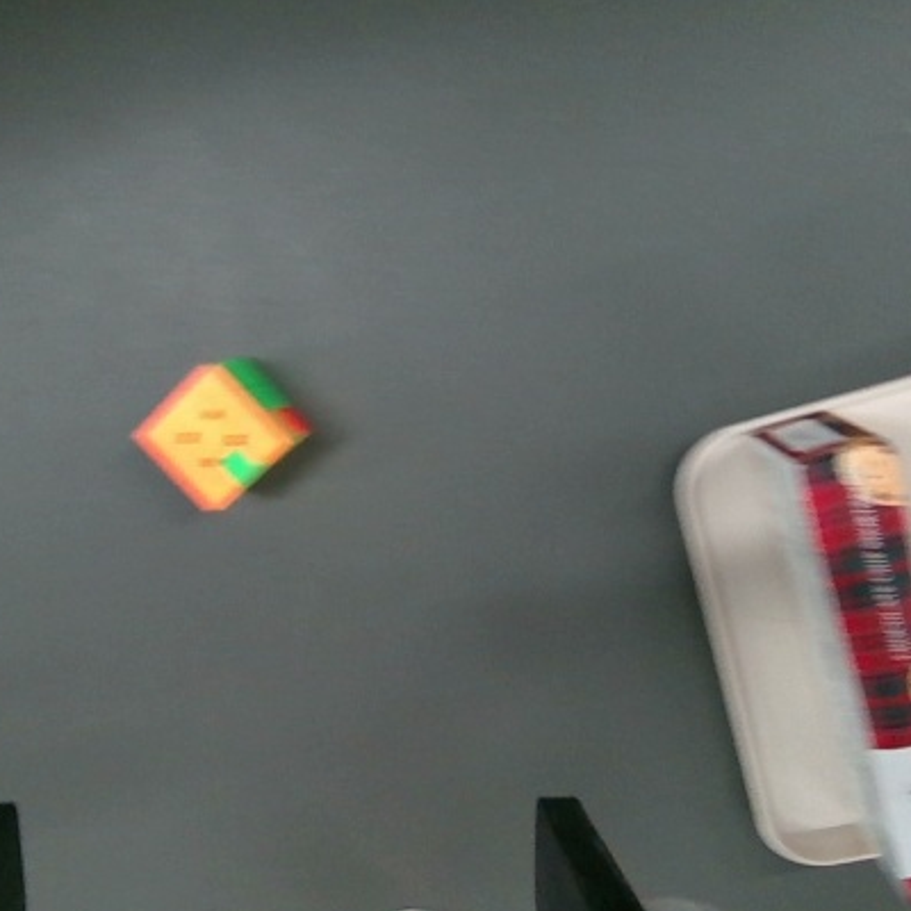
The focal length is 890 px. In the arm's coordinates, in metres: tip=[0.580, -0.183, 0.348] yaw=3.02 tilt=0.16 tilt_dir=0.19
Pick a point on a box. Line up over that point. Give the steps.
Box: pixel (882, 620)
Going straight down, the gripper lands at: (407, 480)
Offset right in the picture ~ 0.220 m
Offset up in the picture ~ -0.046 m
Picture right, in the arm's axes = (cos(yaw), sin(yaw)) = (cos(3.02), sin(3.02)) = (-0.993, 0.121)
Picture up, in the arm's axes = (-sin(yaw), cos(yaw)) = (-0.121, -0.993)
Move = offset right * picture right + offset up * picture up = 0.220 * (-0.993, 0.121) + (-0.046) * (-0.121, -0.993) = (-0.213, 0.072) m
Target = tip + move = (0.580, -0.183) + (-0.213, 0.072) = (0.367, -0.111) m
Length of the move = sqrt((-0.213)**2 + 0.072**2) = 0.225 m
Lined up already (within 0.02 m)? 0.225 >= 0.02, so no
